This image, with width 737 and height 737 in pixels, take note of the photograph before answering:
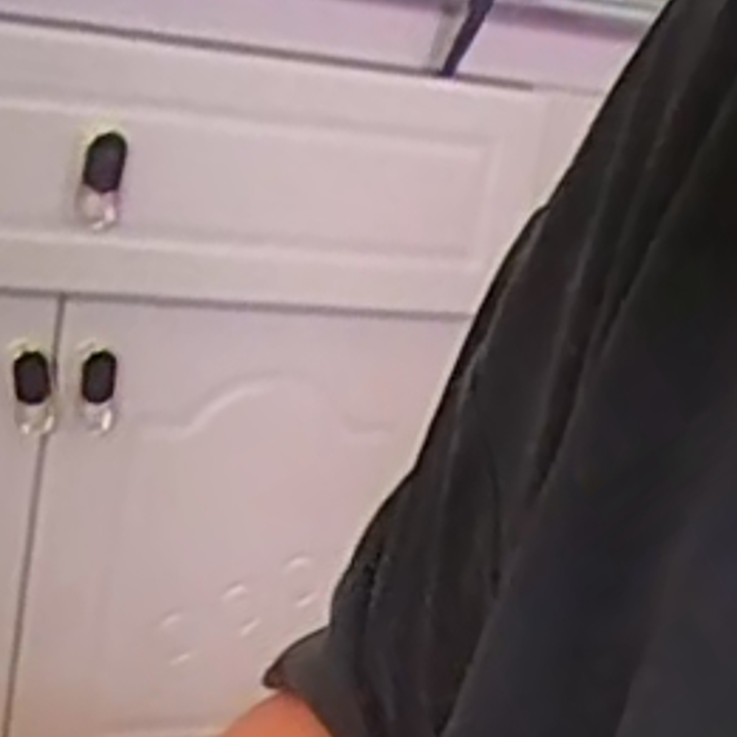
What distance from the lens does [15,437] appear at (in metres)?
1.060

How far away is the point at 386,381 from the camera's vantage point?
1.135m

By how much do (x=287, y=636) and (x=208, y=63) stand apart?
454mm

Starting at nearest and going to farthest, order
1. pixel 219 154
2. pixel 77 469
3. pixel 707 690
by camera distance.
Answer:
pixel 707 690 < pixel 219 154 < pixel 77 469

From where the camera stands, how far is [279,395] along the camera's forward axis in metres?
1.110

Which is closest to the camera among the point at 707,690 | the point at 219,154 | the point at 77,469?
the point at 707,690

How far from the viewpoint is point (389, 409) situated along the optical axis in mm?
1151

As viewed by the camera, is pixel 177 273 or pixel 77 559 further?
pixel 77 559

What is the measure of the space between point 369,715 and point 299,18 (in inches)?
28.74

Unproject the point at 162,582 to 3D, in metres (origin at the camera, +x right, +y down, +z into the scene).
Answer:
(-0.145, 0.151, 1.146)

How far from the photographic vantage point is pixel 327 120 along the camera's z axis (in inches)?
39.50

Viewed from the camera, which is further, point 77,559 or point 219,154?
point 77,559

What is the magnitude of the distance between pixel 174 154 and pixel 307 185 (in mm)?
88

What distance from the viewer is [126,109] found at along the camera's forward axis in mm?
948

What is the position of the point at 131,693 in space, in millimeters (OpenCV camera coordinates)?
(-169, 232, 1159)

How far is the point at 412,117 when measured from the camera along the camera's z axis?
1.049 m

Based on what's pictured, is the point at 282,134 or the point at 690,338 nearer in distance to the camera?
the point at 690,338

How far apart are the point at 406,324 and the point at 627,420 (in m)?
0.861

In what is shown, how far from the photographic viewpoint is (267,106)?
971 millimetres

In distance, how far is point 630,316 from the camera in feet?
0.813

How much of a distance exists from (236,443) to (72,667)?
0.649ft

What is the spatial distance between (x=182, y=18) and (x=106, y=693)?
1.605 feet

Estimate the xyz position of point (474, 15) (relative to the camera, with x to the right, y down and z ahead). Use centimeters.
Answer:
(7.2, -23.9, 111.2)
